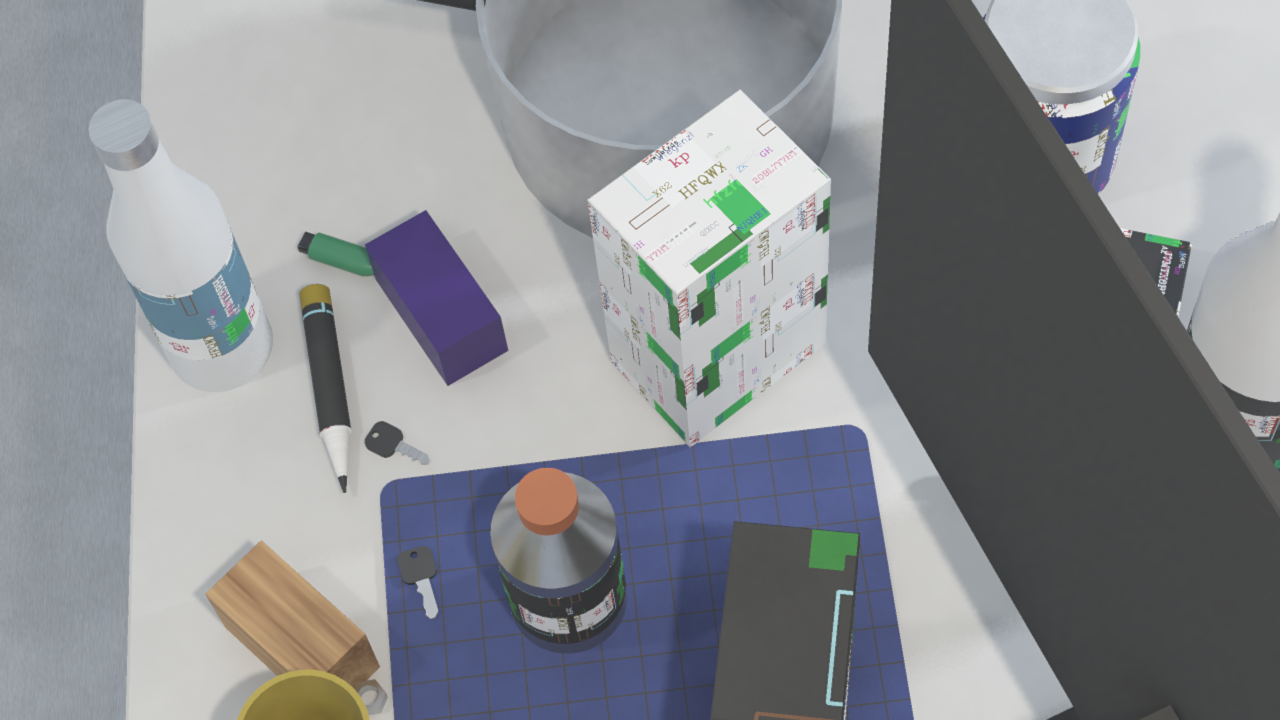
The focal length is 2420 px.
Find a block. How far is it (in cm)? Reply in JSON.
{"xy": [437, 297], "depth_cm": 132.4}
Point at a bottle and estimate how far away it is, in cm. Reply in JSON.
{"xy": [560, 561], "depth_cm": 117.8}
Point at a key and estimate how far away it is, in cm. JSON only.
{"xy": [420, 575], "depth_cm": 129.0}
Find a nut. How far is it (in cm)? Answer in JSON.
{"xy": [372, 687], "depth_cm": 126.3}
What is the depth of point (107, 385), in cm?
220.2
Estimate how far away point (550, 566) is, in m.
1.179
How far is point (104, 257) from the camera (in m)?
2.263
